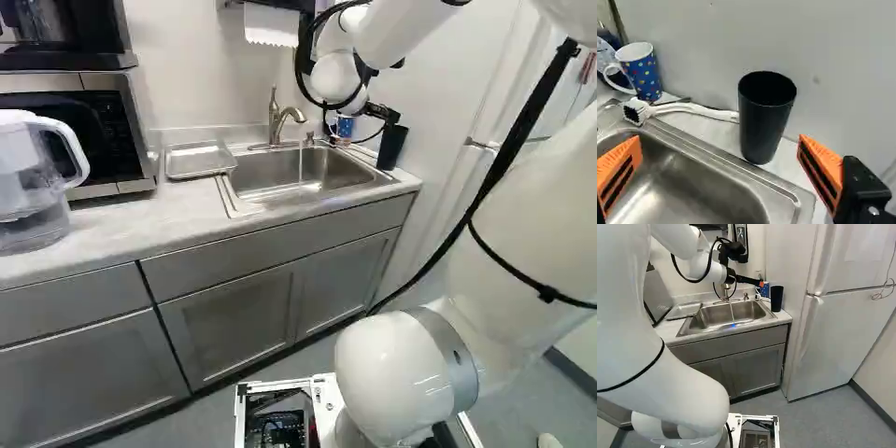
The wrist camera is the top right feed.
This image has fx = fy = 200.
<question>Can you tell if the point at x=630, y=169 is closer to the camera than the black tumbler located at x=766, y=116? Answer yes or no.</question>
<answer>yes</answer>
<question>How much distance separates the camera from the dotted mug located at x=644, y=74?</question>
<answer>approx. 17.4 inches</answer>
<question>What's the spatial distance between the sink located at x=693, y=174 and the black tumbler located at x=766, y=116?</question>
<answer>approx. 10.0 inches</answer>
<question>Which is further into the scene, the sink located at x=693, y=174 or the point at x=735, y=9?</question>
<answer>the sink located at x=693, y=174</answer>
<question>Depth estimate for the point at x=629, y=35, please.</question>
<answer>approx. 18.7 inches</answer>
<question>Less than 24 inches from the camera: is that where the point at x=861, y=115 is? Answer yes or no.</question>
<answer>yes</answer>
